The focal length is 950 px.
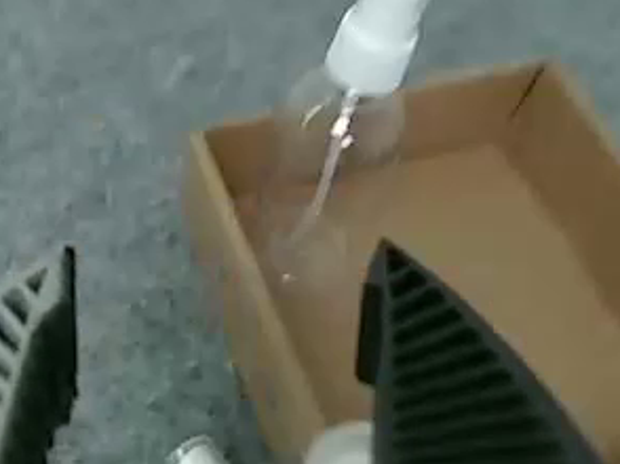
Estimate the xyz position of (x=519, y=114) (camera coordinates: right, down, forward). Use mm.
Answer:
(87, -49, 408)

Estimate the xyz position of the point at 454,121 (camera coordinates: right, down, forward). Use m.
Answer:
(0.059, -0.046, 0.400)

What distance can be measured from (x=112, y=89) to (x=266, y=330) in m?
0.169

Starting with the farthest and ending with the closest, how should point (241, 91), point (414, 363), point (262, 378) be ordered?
point (241, 91), point (262, 378), point (414, 363)

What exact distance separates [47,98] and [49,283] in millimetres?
305

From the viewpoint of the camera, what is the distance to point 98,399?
0.311 m

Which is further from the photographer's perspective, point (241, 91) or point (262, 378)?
point (241, 91)

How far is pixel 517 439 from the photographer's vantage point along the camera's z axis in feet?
0.316

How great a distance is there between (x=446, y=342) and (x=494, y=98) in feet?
0.982

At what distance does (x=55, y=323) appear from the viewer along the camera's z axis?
11.5cm

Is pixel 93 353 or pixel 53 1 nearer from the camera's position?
pixel 93 353

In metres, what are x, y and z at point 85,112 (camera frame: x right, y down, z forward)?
(-0.097, -0.051, 0.401)

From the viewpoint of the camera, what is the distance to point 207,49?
0.438 m

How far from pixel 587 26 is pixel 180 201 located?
23.4cm

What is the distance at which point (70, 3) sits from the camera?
443 mm

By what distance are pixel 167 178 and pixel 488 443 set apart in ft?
0.973

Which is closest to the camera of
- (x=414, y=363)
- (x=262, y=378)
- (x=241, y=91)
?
(x=414, y=363)

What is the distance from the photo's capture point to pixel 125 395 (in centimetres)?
31.2

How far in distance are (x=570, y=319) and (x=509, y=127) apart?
3.35 inches

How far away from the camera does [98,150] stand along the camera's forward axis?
0.387m

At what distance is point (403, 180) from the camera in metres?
0.402

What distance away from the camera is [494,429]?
0.097 m

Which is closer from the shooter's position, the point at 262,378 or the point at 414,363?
the point at 414,363
